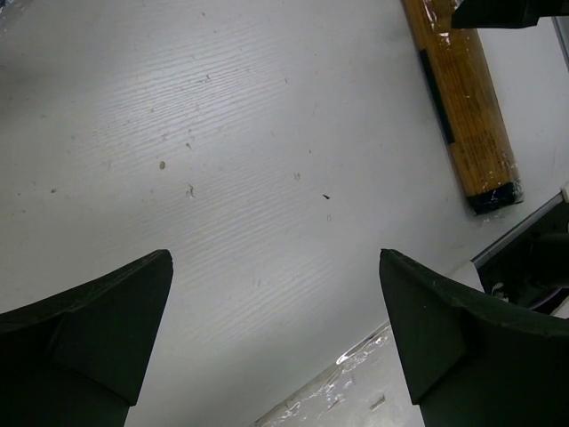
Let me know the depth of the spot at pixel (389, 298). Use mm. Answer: Close to 138 mm.
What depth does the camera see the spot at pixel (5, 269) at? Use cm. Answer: Maybe 20.9 cm.
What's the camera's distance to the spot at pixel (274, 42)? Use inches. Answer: Looks like 11.6 in.
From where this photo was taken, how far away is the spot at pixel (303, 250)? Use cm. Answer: About 29.4 cm from the camera.
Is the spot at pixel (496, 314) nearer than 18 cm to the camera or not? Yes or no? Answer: Yes.
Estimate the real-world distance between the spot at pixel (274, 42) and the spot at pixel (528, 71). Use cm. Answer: 36.1 cm or so.
